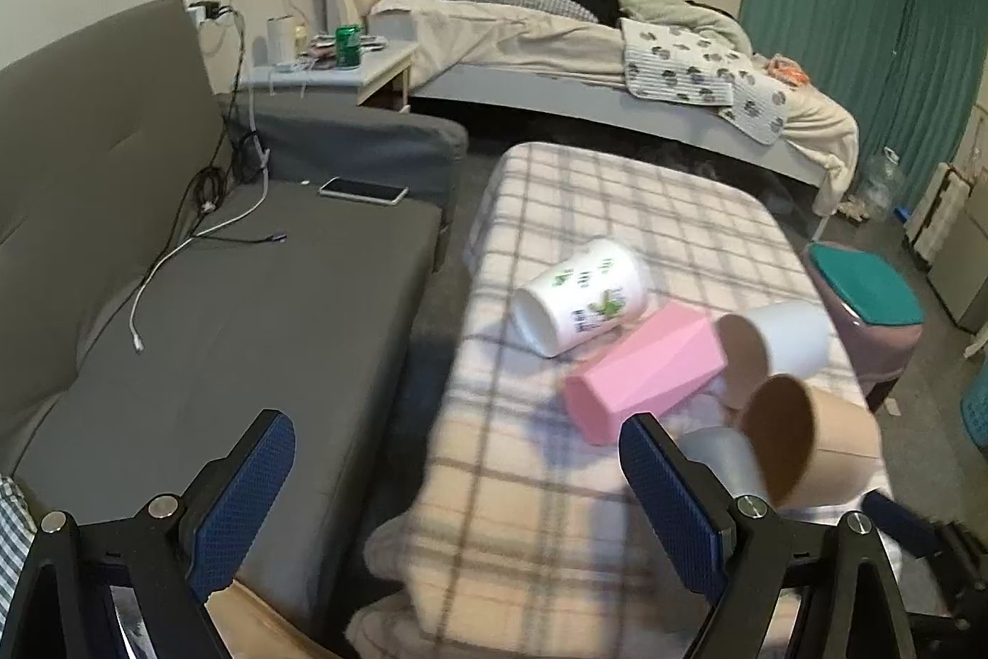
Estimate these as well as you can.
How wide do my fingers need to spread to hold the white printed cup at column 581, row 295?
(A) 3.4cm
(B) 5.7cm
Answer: B
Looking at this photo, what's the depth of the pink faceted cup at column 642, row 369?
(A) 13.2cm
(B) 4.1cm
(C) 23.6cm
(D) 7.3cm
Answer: C
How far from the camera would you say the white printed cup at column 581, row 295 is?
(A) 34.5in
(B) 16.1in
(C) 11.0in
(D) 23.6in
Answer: C
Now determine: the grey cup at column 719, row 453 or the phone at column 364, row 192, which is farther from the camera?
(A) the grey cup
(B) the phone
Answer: B
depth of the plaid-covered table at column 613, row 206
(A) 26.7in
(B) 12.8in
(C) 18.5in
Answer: C
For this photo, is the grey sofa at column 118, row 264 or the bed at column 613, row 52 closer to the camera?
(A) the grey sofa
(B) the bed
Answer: A
